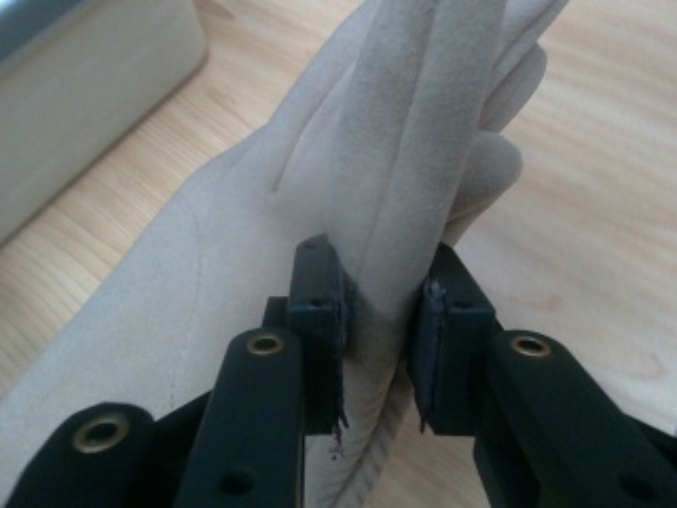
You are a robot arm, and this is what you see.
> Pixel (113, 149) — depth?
25.2 cm
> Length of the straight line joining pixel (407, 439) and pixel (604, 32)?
23.4 cm
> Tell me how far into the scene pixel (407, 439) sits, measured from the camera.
17.1 cm
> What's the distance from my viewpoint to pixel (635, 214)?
20.0 cm
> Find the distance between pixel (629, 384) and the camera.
17.1 cm
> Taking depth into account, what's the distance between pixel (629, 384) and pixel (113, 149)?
26.8 cm
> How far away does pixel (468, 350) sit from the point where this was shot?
7.7 cm
